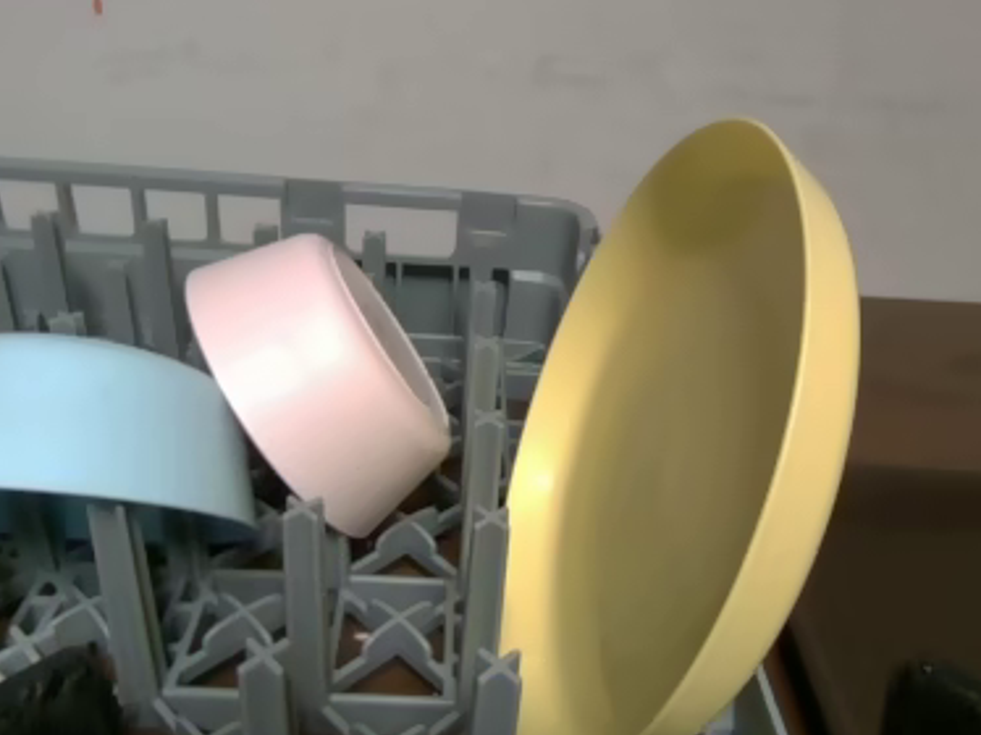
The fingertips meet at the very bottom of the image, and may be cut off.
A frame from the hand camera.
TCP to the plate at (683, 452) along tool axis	15.5 centimetres
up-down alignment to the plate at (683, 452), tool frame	Down: 5.7 centimetres
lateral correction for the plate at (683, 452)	Right: 5.8 centimetres
